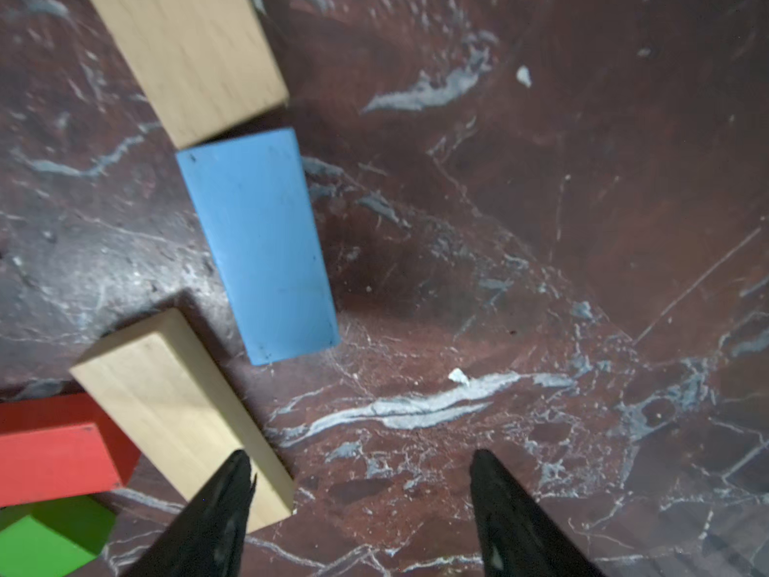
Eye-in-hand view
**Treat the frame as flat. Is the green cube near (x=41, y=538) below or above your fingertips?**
below

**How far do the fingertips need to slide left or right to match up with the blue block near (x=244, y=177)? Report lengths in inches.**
1.2 inches left

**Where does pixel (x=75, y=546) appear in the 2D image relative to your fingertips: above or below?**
below

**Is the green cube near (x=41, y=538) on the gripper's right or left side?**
left

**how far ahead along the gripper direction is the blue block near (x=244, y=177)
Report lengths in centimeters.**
2.1 centimeters

